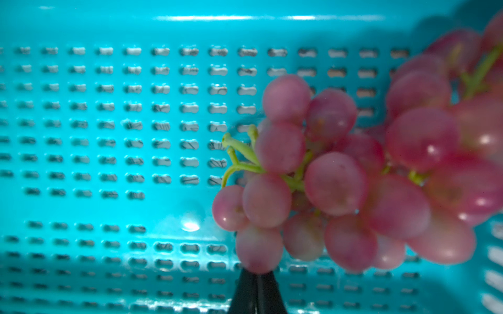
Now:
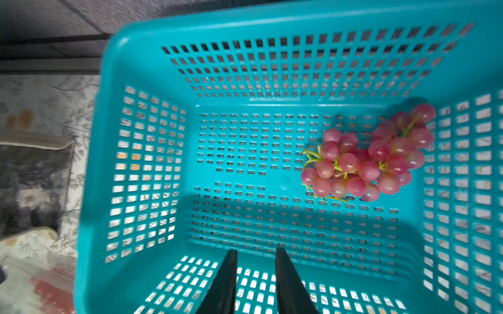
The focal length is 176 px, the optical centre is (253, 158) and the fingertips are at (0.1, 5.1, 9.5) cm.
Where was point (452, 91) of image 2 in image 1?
out of view
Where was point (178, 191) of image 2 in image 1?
out of view
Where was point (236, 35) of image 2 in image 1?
out of view
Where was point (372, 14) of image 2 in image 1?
out of view
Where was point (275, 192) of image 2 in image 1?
[169, 236]
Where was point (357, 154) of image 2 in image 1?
[356, 153]
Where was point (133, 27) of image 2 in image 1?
out of view
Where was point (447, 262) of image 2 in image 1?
out of view
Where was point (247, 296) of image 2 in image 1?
out of view
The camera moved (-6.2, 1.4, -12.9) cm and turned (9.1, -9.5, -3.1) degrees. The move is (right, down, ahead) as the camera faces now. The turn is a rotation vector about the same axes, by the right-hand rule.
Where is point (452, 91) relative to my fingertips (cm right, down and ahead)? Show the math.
Same point in image 1: out of view, so can't triangulate
Estimated depth: about 17.1 cm
Right of the camera: about 19.4 cm
Down from the camera: about -6.1 cm
From the fingertips = (right, down, depth) - fingertips = (19.4, -6.1, 17.1) - (0.1, 5.1, 9.5) = (19.3, -11.2, 7.6) cm
Would the fingertips close on that exact spot? no
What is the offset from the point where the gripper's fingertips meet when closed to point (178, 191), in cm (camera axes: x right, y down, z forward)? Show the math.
Same point in image 1: out of view, so can't triangulate
Estimated depth: about 24.5 cm
Right of the camera: about -10.5 cm
Down from the camera: about 4.3 cm
From the fingertips = (right, down, depth) - fingertips = (-10.5, 4.3, 24.5) - (0.1, 5.1, 9.5) = (-10.6, -0.8, 15.0) cm
Would the fingertips close on that exact spot? no
